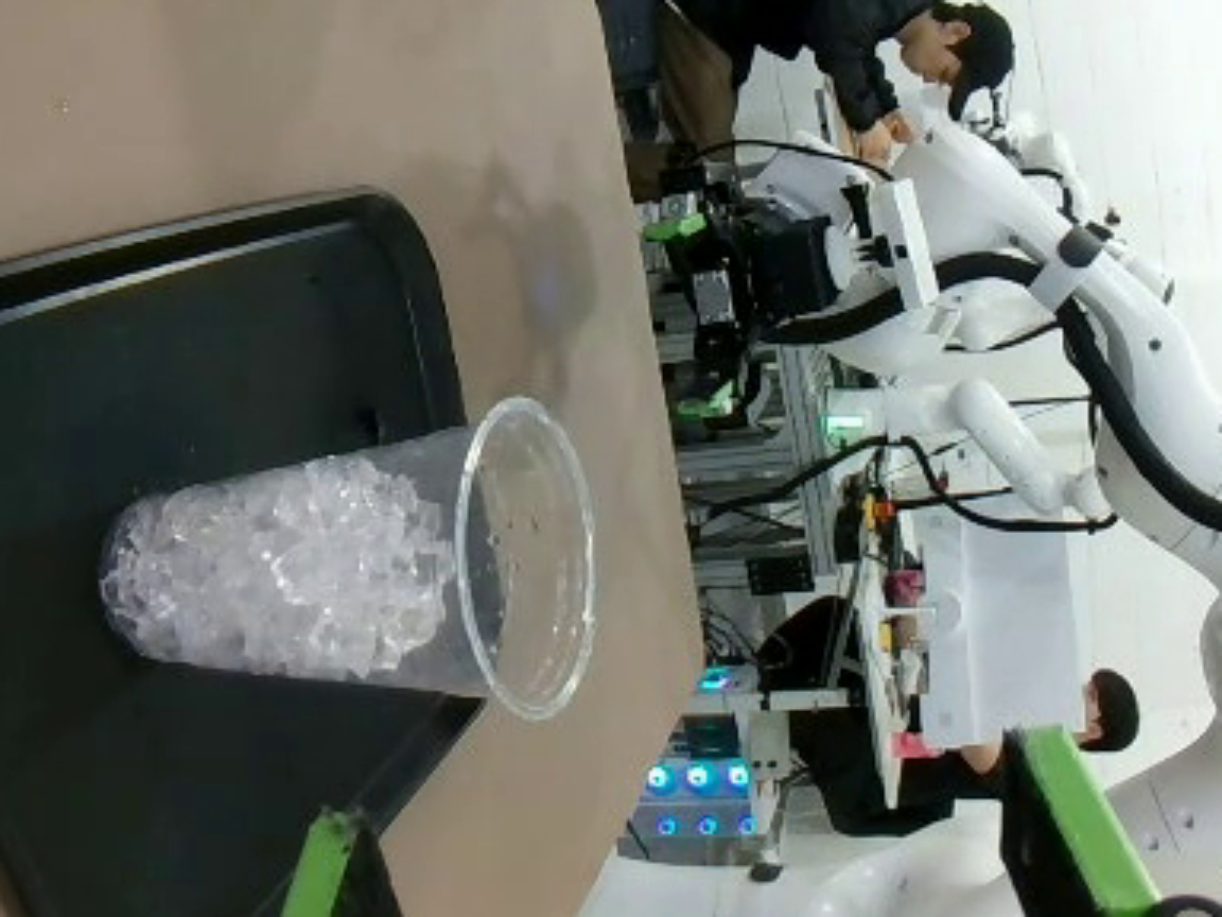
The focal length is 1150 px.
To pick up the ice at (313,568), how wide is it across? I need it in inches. around 2.4 inches
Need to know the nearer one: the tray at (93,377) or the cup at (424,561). the cup
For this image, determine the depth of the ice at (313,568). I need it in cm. around 31.0 centimetres
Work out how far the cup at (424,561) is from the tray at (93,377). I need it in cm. around 15.1 centimetres
